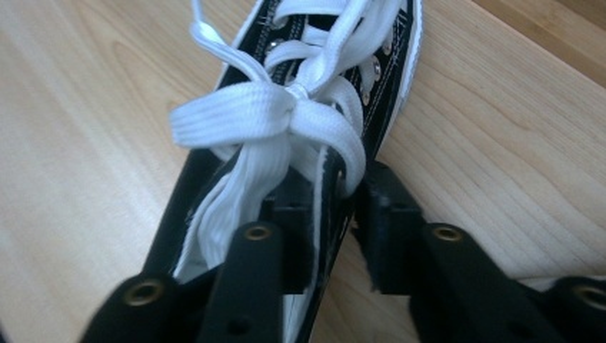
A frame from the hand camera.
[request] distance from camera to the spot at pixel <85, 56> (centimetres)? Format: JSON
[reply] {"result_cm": 18.8}
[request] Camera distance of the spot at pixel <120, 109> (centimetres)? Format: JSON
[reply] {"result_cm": 17.6}
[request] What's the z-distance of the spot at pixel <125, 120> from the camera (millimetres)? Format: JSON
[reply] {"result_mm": 174}
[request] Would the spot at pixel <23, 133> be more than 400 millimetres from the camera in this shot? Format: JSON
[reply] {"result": false}
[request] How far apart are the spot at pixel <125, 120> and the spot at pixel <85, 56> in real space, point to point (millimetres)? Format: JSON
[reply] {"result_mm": 55}
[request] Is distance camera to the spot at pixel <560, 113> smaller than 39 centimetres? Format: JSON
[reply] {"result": true}
